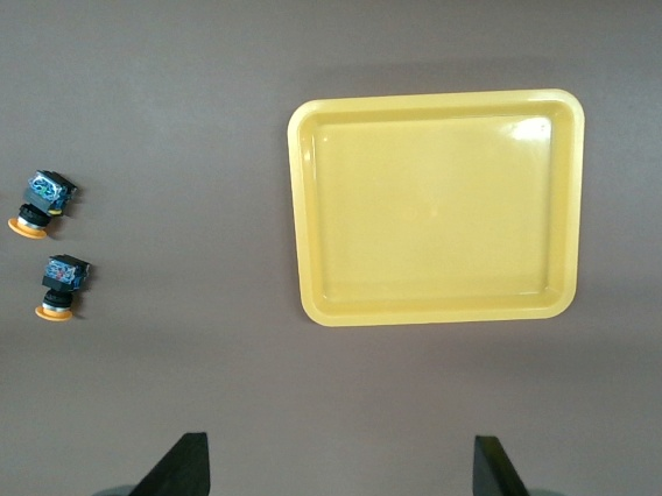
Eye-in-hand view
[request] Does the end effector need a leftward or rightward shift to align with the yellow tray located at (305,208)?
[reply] Left.
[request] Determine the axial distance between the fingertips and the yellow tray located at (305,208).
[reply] Roughly 14.9 inches.
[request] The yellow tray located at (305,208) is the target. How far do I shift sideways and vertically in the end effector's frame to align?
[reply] 2.7 inches to the left; 4.0 inches up.
